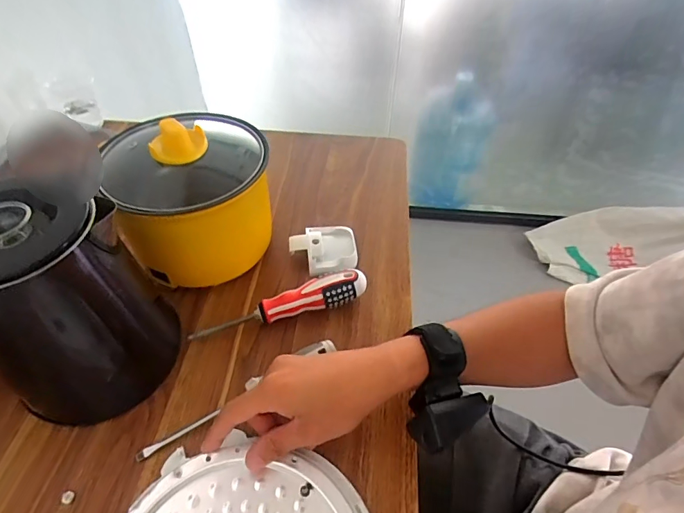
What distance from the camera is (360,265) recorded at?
0.496 metres

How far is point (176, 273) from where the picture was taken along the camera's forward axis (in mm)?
440

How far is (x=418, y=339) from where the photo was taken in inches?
13.26

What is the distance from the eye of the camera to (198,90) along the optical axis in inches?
52.68

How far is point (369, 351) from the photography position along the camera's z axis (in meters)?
0.335

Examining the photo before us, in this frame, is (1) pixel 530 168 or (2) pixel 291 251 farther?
(1) pixel 530 168

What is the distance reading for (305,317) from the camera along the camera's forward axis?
17.08 inches

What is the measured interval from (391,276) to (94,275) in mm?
295

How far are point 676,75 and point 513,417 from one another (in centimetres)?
124.7

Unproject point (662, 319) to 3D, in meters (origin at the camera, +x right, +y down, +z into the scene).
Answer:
(0.224, 0.044, 0.291)

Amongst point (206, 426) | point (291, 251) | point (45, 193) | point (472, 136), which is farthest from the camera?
point (472, 136)

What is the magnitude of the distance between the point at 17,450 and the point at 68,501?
0.070 m

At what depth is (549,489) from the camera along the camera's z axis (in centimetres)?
44.4

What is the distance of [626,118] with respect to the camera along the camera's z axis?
1.294 metres

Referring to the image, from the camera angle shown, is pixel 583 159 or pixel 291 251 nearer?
pixel 291 251

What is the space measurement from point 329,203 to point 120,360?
12.52 inches

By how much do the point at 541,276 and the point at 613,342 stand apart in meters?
1.220

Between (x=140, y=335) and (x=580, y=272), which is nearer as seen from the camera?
(x=140, y=335)

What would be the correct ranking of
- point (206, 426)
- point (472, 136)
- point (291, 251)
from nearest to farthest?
point (206, 426)
point (291, 251)
point (472, 136)

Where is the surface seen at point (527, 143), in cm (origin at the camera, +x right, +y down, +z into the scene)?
(59.6, -36.4, 133.9)

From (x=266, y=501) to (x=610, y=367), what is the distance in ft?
0.964

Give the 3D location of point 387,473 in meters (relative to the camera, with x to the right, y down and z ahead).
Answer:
(0.037, 0.178, 0.342)

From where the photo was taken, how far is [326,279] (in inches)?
17.17
